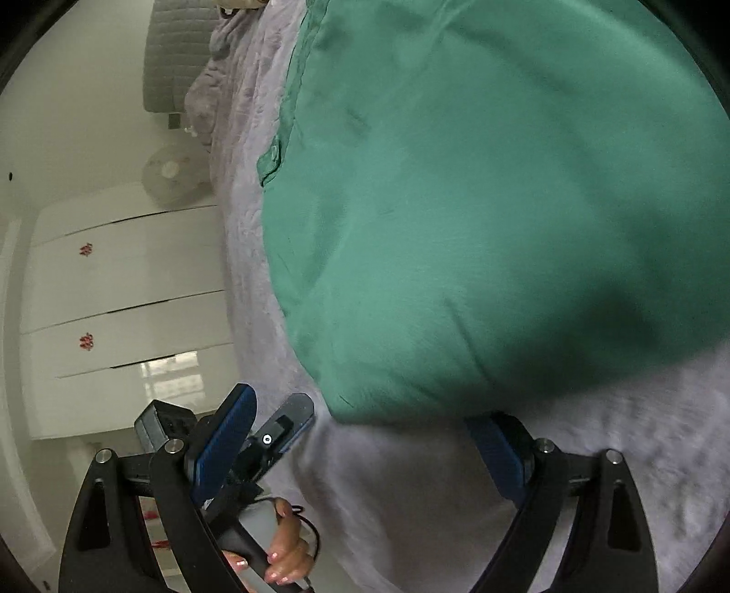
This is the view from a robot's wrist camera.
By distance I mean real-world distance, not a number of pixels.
[INFO] spatial distance pixel 552,475 to pixel 151,381: 1.97 m.
[INFO] pixel 552,475 depth value: 0.05 m.
[INFO] pixel 219,369 depth value: 1.63 m.
[INFO] camera range to pixel 144,351: 1.41 m.
